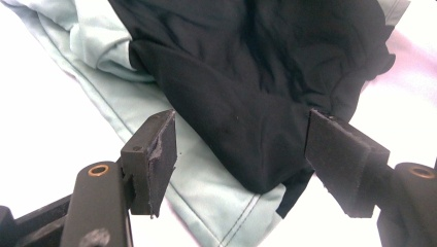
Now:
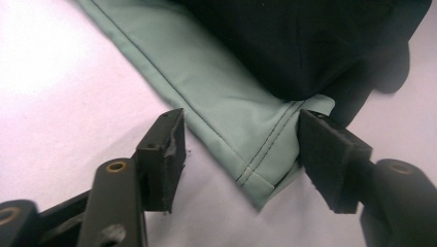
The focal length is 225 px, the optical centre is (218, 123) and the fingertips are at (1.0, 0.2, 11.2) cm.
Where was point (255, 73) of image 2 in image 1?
[228, 169]
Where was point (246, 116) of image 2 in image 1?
[221, 200]
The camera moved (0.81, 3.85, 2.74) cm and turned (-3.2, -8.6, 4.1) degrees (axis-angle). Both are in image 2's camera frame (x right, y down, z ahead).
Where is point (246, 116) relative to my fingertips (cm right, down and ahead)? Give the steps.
Same point in image 1: (221, 200)
Lens distortion: small
With the camera's turn undone = (221, 200) rotated by (3.2, 8.6, -4.1) degrees = (260, 186)
Disparity in y = 186 − 116 = 70 px
Pixels from centre = 186 − 123 = 63 px
Depth = (focal length × move down − pixels from centre × move ahead) / disparity = (225 × 3.85 − 63 × 2.74) / 70 = (866.25 − 172.62) / 70 = 693.63 / 70 = 9.9 cm
Right of the camera = (x − centre x) × depth / focal length = (246 − 218) × 9.9 / 225 = 1.2 cm
Down from the camera = (y − centre y) × depth / focal length = (116 − 123) × 9.9 / 225 = -0.3 cm
From the fingertips = (right, down, depth) − fingertips = (1.2, -0.3, 9.9) − (1.0, 0.2, 11.2) = (0.2, -0.5, -1.3) cm
If I closed now, would that point be between the fingertips? yes
